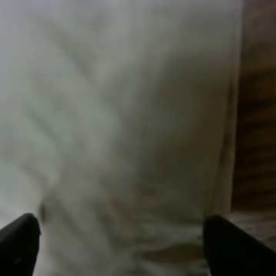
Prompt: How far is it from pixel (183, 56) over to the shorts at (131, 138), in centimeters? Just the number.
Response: 4

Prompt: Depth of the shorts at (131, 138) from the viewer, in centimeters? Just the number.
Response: 10

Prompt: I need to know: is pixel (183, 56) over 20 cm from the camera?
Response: No

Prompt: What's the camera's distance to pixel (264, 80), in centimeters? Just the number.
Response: 10

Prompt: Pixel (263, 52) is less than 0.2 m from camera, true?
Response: Yes

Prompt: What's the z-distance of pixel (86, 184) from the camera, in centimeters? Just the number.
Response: 11

